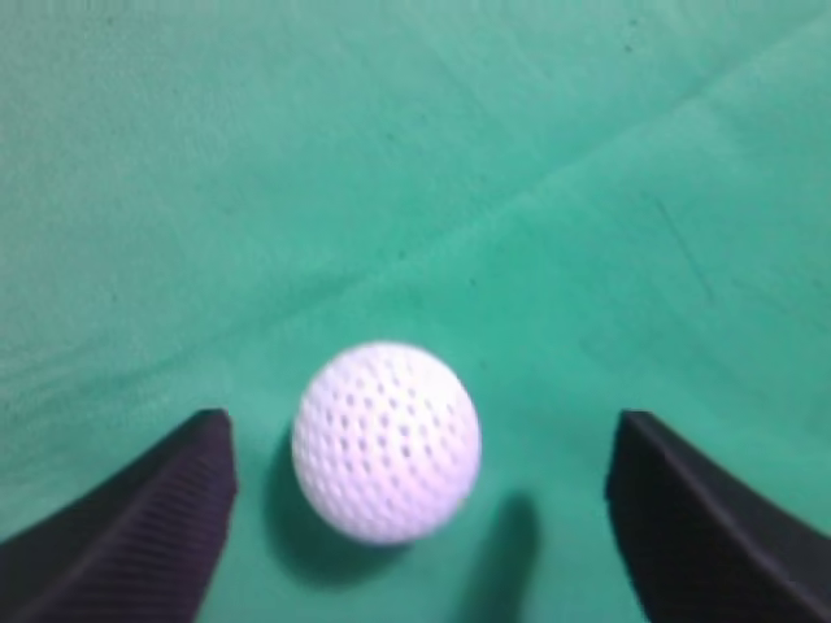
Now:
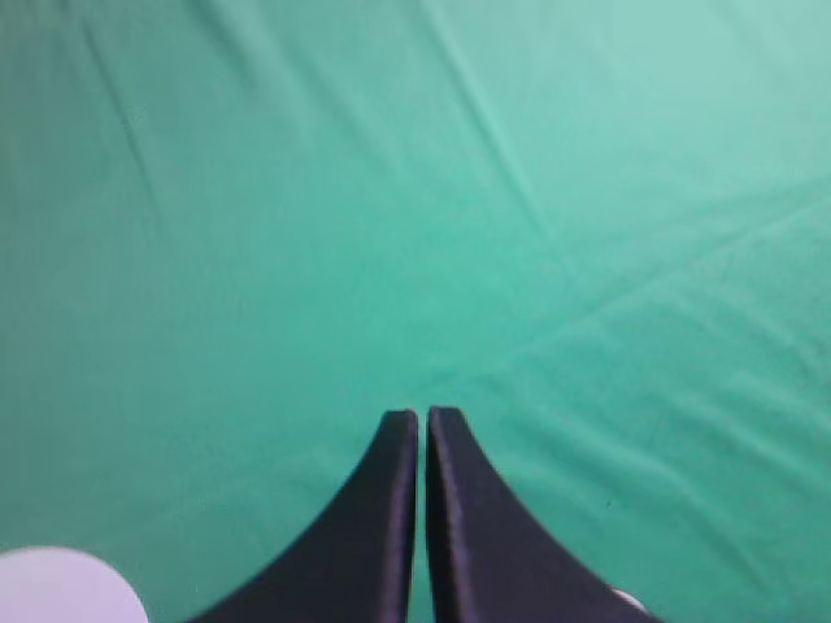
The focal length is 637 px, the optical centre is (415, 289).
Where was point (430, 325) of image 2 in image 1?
[273, 173]
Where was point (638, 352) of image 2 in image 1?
[803, 202]
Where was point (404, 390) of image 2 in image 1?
[220, 342]
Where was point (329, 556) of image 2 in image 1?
on the gripper
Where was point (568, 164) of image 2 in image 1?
out of view
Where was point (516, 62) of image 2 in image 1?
out of view
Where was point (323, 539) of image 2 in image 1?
on the gripper
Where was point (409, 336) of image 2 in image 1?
[221, 208]
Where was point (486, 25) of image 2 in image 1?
out of view
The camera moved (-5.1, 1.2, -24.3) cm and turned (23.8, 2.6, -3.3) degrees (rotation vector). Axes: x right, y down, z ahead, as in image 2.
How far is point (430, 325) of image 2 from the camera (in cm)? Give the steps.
In image 1: (273, 173)
Lens distortion: small
Without the rotation = (273, 173) rotated by (-23.8, -2.6, 3.3) degrees = (240, 433)
Shift in x = 240 - 430 = -190 px
Pixels from centre = 240 - 415 = -175 px
Depth = (focal length · move right - pixels from centre · move ahead) / shift = (637 · (-5.1) - (-175) · (-24.3)) / (-190) = (-3248.7 - 4252.5) / (-190) = -7501.2 / (-190) = 39.5 cm
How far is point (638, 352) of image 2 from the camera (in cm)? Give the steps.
In image 1: (803, 202)
Lens distortion: small
Without the rotation = (803, 202) rotated by (-23.8, -2.6, 3.3) degrees = (774, 493)
Shift in y = 493 - 352 = 141 px
Pixels from centre = 493 - 289 = 204 px
Depth = (focal length · move down - pixels from centre · move ahead) / shift = (637 · 1.2 - 204 · (-24.3)) / 141 = (764.4 - (-4957.2)) / 141 = 5721.6 / 141 = 40.6 cm
